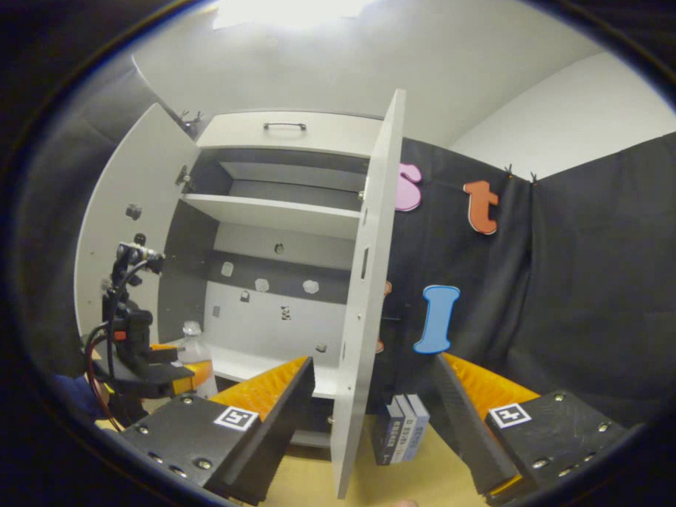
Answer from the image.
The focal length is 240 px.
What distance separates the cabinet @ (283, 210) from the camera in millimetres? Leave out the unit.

515

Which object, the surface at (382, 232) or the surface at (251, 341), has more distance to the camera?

surface at (251, 341)

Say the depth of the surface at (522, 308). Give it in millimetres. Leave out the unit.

758

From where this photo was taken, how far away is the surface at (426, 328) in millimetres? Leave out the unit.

779

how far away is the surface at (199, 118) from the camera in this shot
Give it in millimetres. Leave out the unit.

769

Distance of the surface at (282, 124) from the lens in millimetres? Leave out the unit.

503

